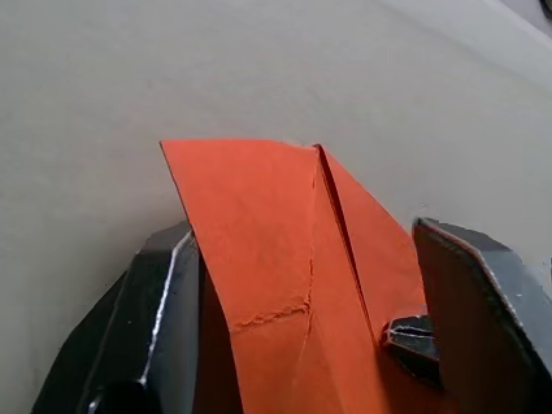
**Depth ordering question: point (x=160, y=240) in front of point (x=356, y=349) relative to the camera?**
yes

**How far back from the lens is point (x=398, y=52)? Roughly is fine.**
0.22 m

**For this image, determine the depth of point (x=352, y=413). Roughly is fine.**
0.11 m

